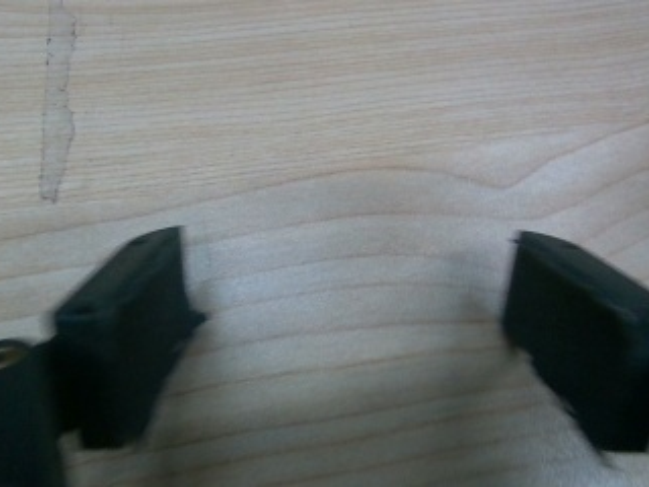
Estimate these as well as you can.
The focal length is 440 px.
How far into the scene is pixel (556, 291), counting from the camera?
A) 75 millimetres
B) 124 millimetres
A

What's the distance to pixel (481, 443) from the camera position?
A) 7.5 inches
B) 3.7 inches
B

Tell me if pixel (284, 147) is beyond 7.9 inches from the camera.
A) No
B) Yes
A

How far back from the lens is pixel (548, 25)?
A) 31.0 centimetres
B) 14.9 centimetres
B

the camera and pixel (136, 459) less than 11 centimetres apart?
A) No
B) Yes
B

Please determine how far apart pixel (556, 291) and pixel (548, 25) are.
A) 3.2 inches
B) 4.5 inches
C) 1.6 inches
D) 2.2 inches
B

